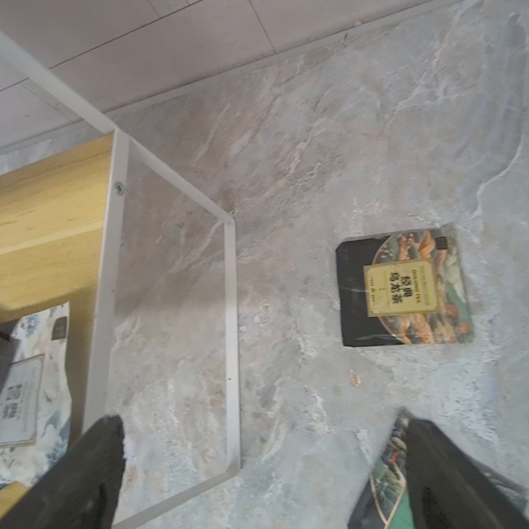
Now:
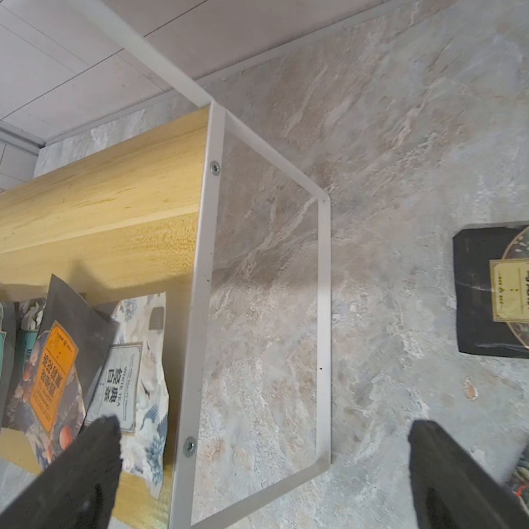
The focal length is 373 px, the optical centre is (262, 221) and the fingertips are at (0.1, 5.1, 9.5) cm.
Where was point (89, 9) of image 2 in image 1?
out of view
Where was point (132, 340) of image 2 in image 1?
[33, 353]
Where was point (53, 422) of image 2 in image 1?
out of view
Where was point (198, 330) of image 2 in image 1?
[102, 337]
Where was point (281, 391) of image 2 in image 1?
[193, 407]
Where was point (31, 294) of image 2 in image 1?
out of view
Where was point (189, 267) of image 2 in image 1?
[94, 279]
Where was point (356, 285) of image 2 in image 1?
[259, 298]
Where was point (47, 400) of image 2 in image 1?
out of view
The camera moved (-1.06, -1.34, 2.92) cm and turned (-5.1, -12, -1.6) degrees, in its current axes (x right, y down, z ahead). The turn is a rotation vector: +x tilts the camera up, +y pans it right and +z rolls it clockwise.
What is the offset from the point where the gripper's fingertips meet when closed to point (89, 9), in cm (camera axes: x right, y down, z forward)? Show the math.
Match in image 1: out of view, so can't triangulate
Depth ≈ 16.1 cm
Right of the camera ≈ -7.5 cm
Down from the camera ≈ -8.6 cm
From the fingertips = (right, down, depth) − fingertips = (-7.5, -8.6, 16.1) − (0.1, 5.1, 9.5) = (-7.6, -13.7, 6.6) cm
Would closing now pinch that exact spot? no
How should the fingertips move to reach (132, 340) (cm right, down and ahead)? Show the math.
Match in image 1: (33, 353)
Lens distortion: small
Without the rotation = (33, 353) rotated by (5.1, 12, 1.6) degrees = (131, 301)
Parallax in y = 301 − 340 = -39 px
Pixels from centre = 301 − 221 = 80 px
Depth = (focal length × move down − pixels from centre × move ahead) / parallax = (373 × (-1.34) − 80 × 2.92) / (-39) = (-499.82 − 233.6) / (-39) = -733.42 / (-39) = 18.8 cm
Right of the camera ≈ -6.5 cm
Down from the camera ≈ 5.5 cm
From the fingertips = (right, down, depth) − fingertips = (-6.5, 5.5, 18.8) − (0.1, 5.1, 9.5) = (-6.6, 0.4, 9.3) cm
Would closing now pinch that exact spot? no
